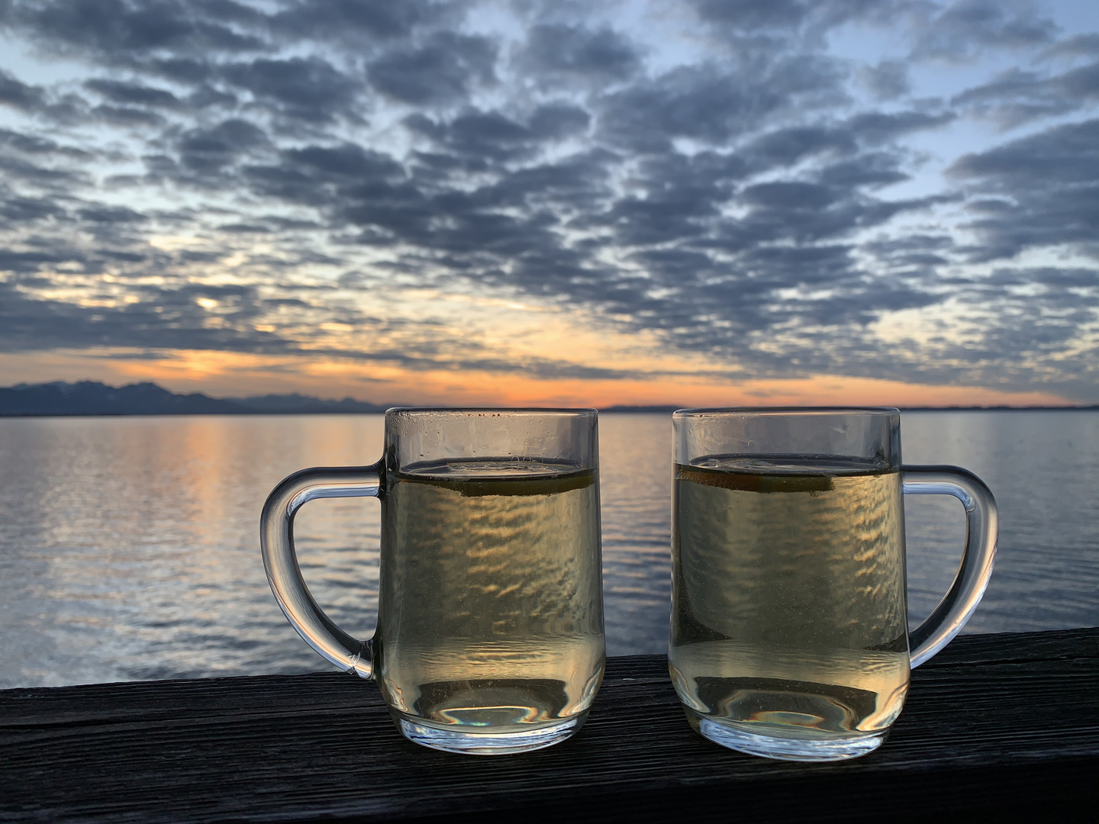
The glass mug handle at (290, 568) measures 4 centimetres across.
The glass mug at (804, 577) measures 11 centimetres across.
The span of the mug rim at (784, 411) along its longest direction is 7 centimetres.
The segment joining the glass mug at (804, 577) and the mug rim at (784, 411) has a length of 5 centimetres.
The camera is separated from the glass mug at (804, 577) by 27 centimetres.
